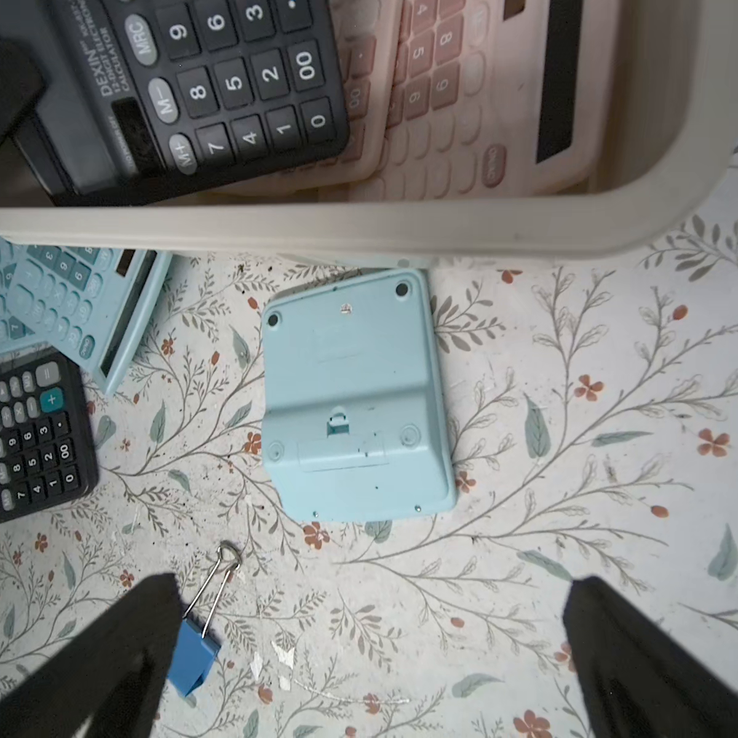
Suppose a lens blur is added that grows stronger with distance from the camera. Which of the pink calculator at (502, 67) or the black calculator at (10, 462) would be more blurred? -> the black calculator
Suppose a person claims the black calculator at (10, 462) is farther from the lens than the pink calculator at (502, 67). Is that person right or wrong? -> right
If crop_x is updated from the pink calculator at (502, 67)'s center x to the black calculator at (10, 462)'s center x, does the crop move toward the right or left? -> left
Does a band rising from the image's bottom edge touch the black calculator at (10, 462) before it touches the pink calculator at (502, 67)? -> yes
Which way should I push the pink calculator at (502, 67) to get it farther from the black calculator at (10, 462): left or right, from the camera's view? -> right
